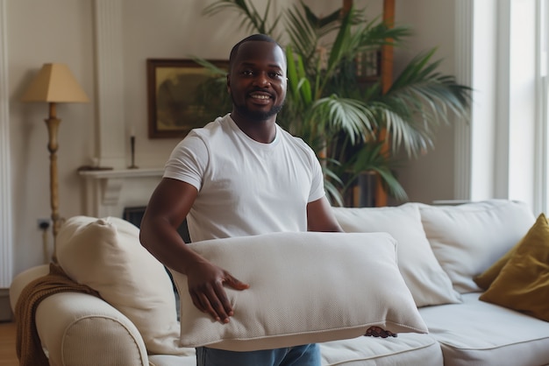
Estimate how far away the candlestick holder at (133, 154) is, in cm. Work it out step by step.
Endpoints: (133, 135), (133, 168)
True size ≈ 23.1 cm
Size in the image = 168 − 135 = 33 px
Focal length ≈ 740 px
Depth = focal length × true size ÷ size in the image = 740 × 23.1 ÷ 33 = 518.0 cm
